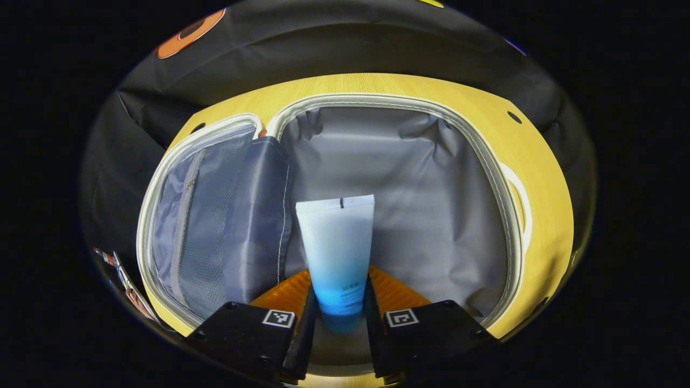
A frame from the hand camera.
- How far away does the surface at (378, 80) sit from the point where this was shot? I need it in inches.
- 11.4 in
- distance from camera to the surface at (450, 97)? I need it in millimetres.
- 255 mm
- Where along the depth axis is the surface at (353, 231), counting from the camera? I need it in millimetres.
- 81 mm
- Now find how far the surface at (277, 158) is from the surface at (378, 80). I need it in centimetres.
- 32.1 cm
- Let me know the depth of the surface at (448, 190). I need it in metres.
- 0.159 m
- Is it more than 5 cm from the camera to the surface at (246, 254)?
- yes
